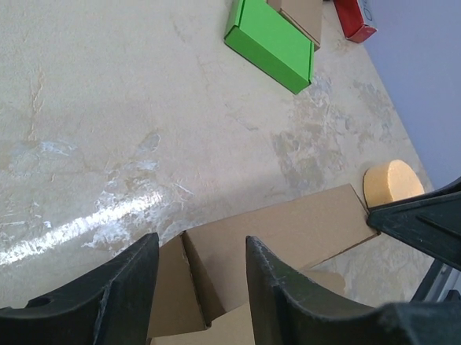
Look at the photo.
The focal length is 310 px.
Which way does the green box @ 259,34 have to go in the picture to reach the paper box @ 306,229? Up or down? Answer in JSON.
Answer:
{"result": "down"}
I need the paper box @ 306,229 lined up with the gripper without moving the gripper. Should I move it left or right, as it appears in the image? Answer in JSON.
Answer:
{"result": "left"}
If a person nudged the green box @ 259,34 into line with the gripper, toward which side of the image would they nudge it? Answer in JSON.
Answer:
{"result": "left"}
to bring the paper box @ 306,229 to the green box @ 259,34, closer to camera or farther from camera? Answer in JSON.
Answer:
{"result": "farther"}
